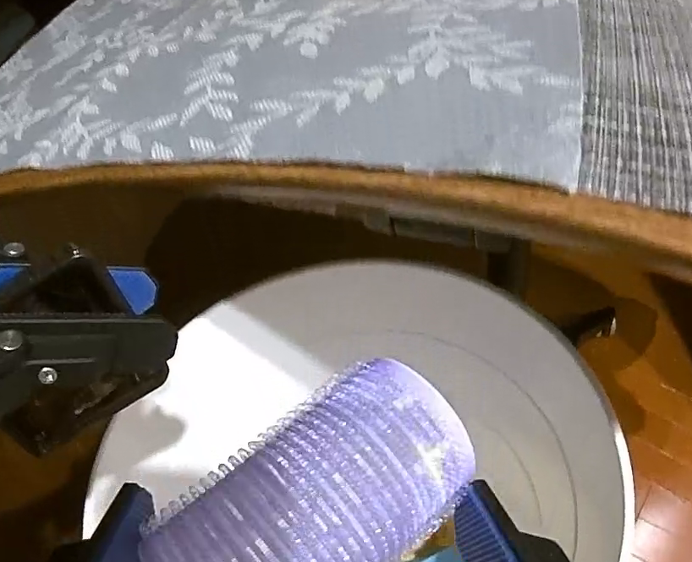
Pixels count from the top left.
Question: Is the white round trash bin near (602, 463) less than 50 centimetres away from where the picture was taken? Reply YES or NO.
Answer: YES.

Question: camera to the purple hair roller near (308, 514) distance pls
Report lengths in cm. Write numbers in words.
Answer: Nine centimetres.

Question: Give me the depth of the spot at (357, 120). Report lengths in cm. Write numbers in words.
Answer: Sixteen centimetres.

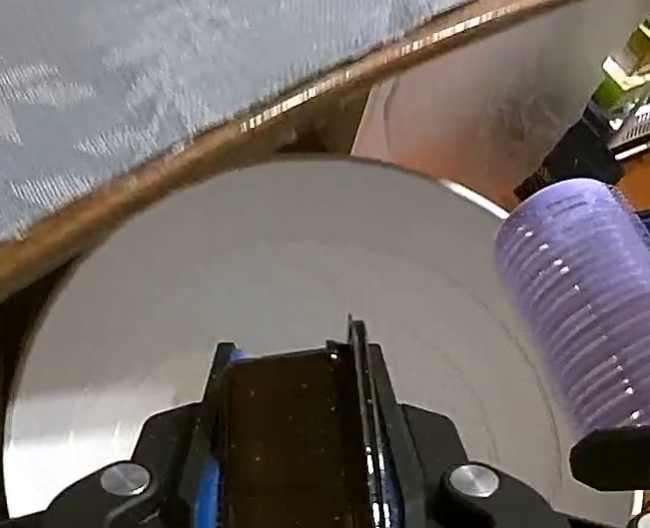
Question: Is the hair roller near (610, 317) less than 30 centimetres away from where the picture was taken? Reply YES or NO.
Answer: YES.

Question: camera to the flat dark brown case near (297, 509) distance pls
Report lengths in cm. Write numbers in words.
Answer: Eight centimetres.

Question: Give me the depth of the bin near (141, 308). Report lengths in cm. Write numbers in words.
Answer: Twenty-nine centimetres.

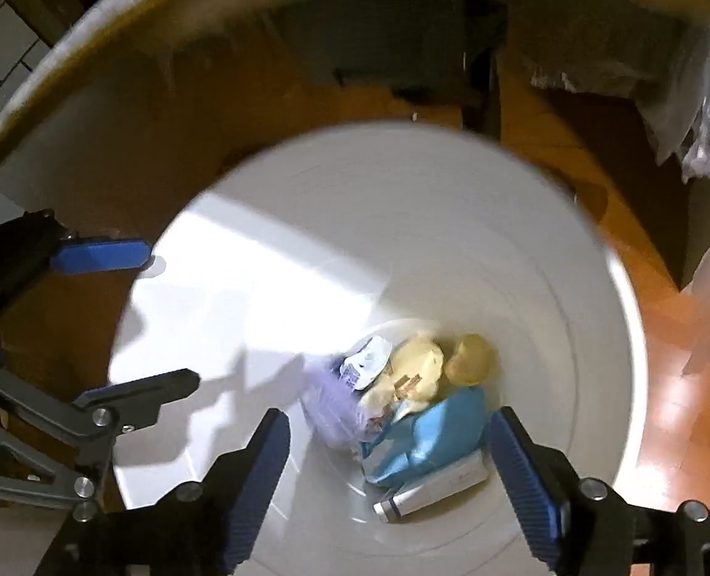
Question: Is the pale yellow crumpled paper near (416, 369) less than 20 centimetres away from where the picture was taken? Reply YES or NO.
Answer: NO.

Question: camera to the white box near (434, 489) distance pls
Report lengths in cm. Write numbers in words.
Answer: Twenty-five centimetres.

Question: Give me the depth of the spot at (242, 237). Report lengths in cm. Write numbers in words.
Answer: Twenty-four centimetres.

